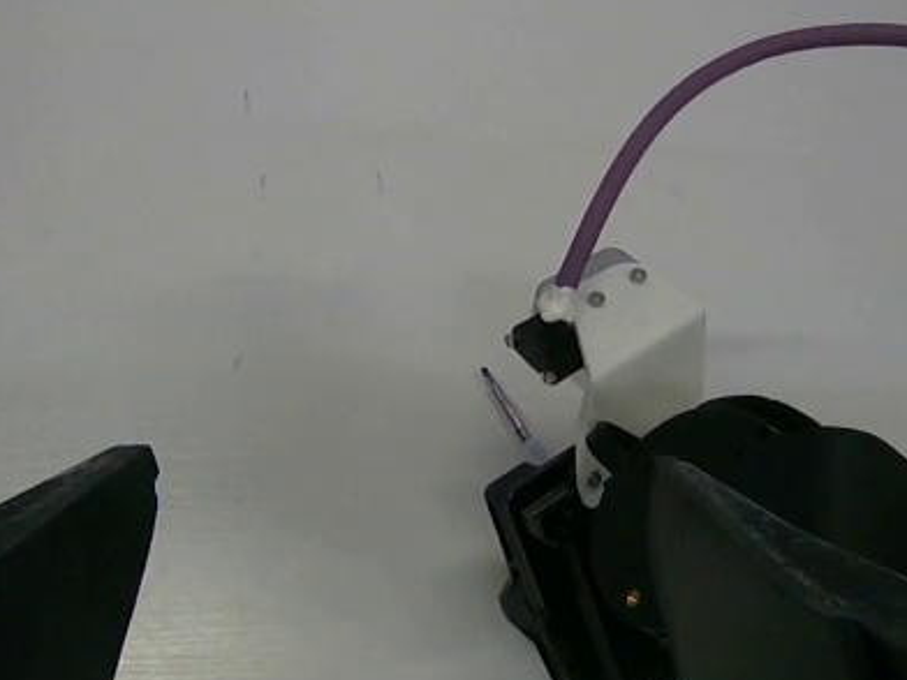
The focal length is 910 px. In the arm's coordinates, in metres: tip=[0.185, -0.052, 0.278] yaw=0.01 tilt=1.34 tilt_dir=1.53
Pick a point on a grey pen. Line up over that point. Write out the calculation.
Grey pen: at (496, 392)
Spot straight below the gripper: (274, 676)
Gap right in the picture ≈ 0.098 m
Gap up in the picture ≈ 0.141 m
Picture right, in the arm's axes = (cos(yaw), sin(yaw)) = (cos(0.01), sin(0.01)) = (1.000, 0.010)
Picture up, in the arm's axes = (-sin(yaw), cos(yaw)) = (-0.010, 1.000)
Move = gap right × picture right + gap up × picture up = 0.098 × (1.000, 0.010) + 0.141 × (-0.010, 1.000) = (0.097, 0.142) m
Goal = tip + move = (0.185, -0.052) + (0.097, 0.142) = (0.282, 0.090) m
Distance to move = √(0.097² + 0.142²) = 0.172 m
Lined up before the move (within 0.02 m)? 0.172 ≥ 0.02, so no
